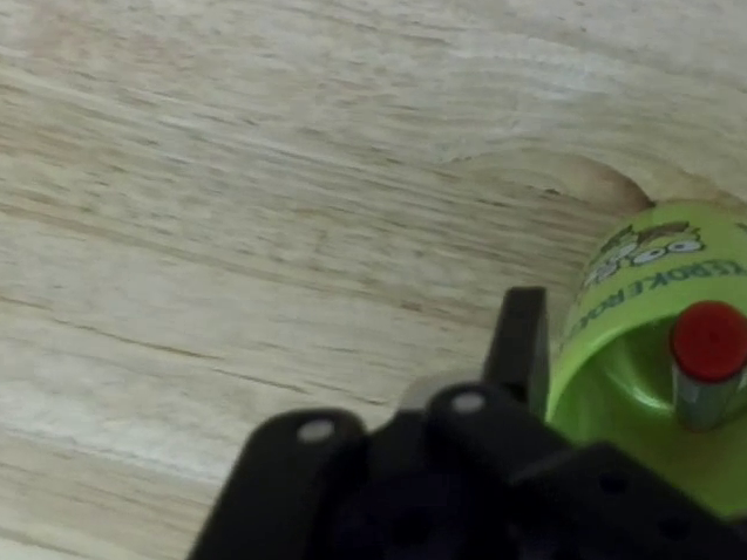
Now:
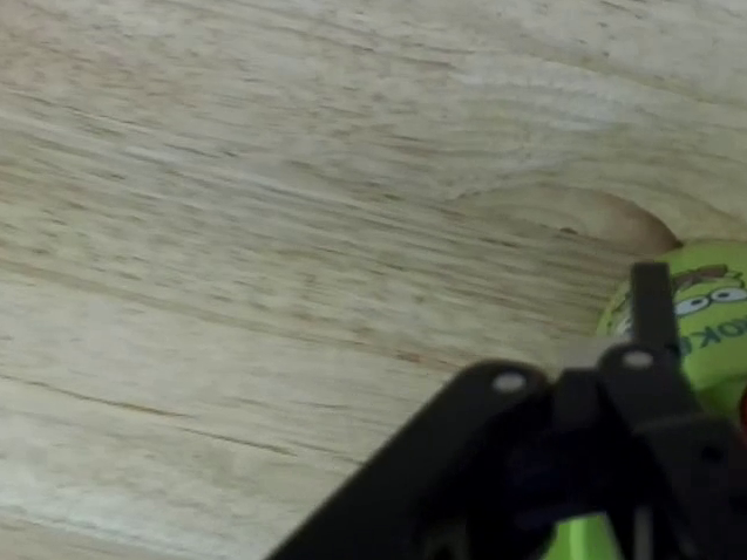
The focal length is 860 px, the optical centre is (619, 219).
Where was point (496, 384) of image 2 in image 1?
on the gripper
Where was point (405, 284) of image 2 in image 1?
[407, 239]
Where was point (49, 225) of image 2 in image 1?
[94, 186]
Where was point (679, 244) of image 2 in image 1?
[651, 204]
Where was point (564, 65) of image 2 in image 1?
[546, 40]
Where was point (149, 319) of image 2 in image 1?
[182, 270]
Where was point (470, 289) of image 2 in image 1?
[465, 245]
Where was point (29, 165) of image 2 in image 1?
[76, 132]
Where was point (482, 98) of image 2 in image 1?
[473, 71]
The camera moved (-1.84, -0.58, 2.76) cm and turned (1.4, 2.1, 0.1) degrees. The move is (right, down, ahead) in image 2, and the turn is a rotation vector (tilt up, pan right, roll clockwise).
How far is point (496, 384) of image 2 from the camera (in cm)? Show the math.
Match in image 1: it moves with the camera, so can't triangulate
Depth ≈ 11.7 cm
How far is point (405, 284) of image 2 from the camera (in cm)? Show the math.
Match in image 1: (407, 239)
Lens distortion: small
Corrected for the turn = (407, 239) rotated by (-1.4, -2.1, -0.1) degrees = (373, 261)
Shift in x = 373 − 405 = -32 px
Pixels from centre = 373 − 619 = -246 px
Depth = (focal length × move right − pixels from centre × move ahead) / shift = (860 × (-1.84) − (-246) × 2.76) / (-32) = (-1582.4 − (-678.96)) / (-32) = -903.44 / (-32) = 28.2 cm
